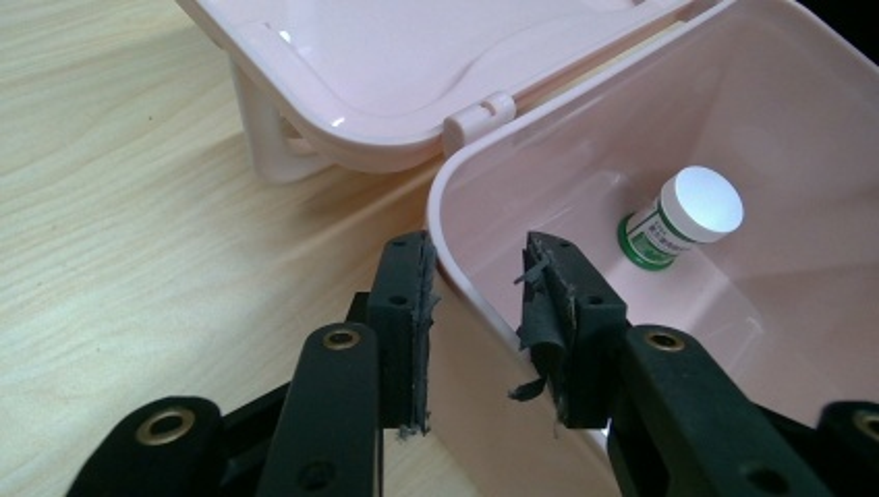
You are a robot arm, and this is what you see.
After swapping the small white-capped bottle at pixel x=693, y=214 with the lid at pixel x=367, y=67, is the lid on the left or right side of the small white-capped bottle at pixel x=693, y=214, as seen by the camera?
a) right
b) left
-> a
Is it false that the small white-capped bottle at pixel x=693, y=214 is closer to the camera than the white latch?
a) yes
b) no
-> a
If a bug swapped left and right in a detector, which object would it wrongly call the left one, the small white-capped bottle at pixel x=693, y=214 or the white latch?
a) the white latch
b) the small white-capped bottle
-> b
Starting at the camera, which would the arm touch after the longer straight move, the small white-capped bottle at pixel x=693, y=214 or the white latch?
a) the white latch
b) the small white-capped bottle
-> b
